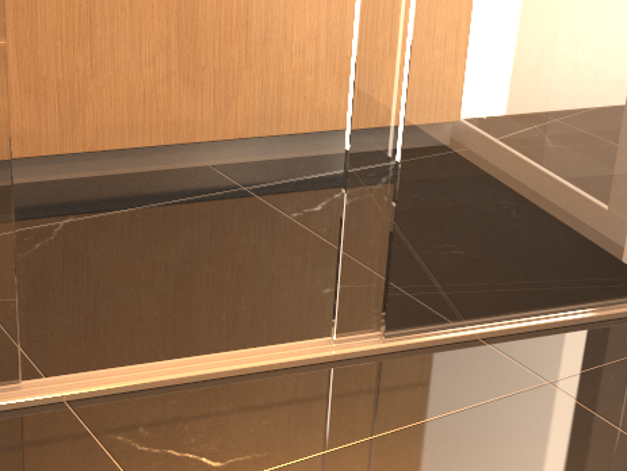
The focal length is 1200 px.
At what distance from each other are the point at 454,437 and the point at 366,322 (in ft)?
1.35

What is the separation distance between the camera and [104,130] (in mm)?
3691

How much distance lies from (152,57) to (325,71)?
0.59 m

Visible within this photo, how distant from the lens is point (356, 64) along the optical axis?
8.43 feet

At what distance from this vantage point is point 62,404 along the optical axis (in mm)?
2548

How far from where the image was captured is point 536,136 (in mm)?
2792

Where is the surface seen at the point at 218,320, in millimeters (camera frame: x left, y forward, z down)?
(234, 2948, 208)

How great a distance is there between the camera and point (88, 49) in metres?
3.57

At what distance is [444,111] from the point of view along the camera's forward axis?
2.67 m

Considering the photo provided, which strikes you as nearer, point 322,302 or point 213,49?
point 322,302

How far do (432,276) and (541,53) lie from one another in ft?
1.84

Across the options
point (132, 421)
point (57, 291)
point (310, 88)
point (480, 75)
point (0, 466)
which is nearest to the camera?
point (0, 466)

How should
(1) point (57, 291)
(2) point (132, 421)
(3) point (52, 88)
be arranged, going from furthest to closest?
(3) point (52, 88) > (1) point (57, 291) > (2) point (132, 421)

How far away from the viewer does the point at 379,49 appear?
2.57 m

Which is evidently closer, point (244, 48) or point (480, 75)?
point (480, 75)

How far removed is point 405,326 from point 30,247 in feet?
3.59

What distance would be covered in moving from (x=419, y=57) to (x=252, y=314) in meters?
0.80

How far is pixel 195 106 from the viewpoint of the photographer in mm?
3784

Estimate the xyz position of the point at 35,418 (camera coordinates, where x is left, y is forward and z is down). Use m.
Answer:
(0.58, 2.49, 0.39)

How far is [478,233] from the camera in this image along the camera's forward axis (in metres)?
2.84

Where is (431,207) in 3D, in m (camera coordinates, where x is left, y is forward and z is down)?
(-0.26, 2.75, -0.06)

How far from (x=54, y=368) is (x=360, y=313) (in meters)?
0.72

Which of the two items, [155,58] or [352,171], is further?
[155,58]
